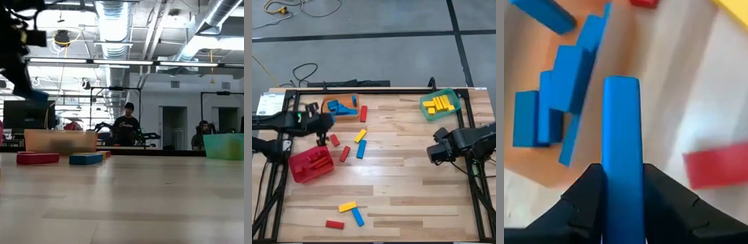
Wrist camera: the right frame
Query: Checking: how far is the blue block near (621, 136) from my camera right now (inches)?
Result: The blue block near (621, 136) sits about 4.1 in away.
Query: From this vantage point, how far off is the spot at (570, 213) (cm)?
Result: 6.4 cm or so.
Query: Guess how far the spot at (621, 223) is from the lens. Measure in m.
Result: 0.089 m from the camera.
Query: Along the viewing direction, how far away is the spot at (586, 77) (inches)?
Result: Roughly 9.5 in from the viewpoint.
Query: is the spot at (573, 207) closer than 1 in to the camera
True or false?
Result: False.
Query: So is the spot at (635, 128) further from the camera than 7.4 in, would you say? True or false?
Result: False.
